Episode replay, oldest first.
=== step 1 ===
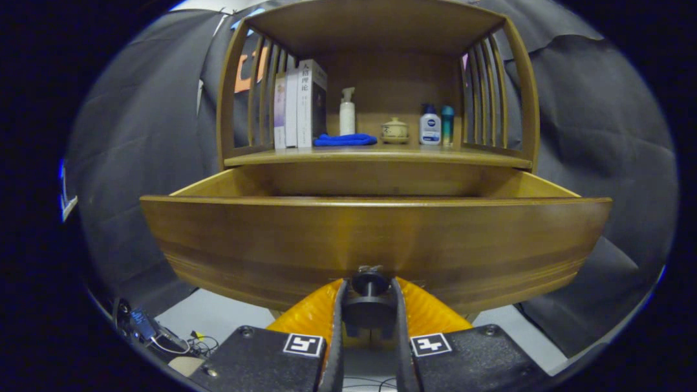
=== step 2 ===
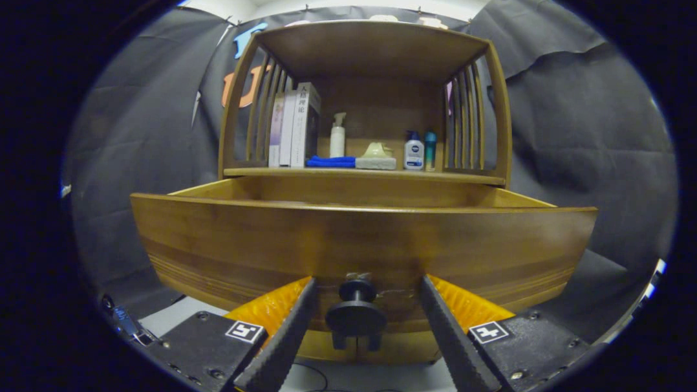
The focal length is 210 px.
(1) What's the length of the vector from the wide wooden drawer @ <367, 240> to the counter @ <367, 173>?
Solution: 20.9 centimeters
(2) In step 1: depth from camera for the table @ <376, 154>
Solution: 28.3 centimeters
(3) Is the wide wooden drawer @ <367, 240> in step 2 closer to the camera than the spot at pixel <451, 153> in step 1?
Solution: yes
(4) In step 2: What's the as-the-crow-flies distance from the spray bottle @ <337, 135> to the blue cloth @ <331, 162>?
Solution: 14.1 centimeters
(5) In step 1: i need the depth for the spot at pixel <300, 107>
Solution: 45.3 centimeters
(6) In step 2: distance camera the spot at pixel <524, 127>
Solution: 64.3 centimeters
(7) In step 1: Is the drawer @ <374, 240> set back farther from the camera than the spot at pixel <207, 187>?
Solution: no
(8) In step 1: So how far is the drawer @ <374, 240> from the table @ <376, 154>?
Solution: 17.6 centimeters
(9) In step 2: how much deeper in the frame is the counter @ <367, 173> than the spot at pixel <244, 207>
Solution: 19.3 centimeters
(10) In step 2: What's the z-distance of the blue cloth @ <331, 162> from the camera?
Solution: 52.6 centimeters
